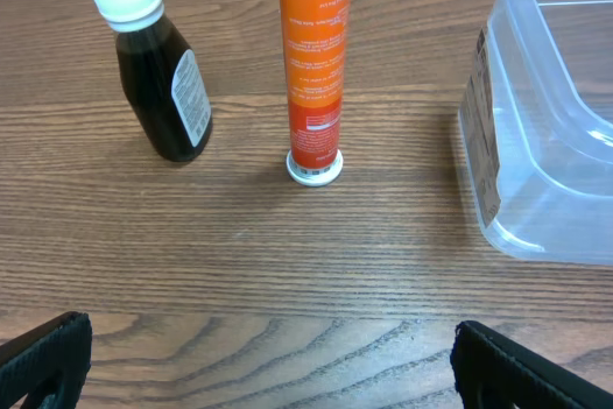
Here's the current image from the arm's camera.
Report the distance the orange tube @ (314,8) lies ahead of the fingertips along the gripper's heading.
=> 3.3in
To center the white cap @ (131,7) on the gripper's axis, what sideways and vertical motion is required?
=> 2.4in left, then 3.0in up
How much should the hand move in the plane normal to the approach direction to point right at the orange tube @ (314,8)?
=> 0.6in right, then 2.9in up
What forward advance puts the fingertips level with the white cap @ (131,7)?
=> 4.6in
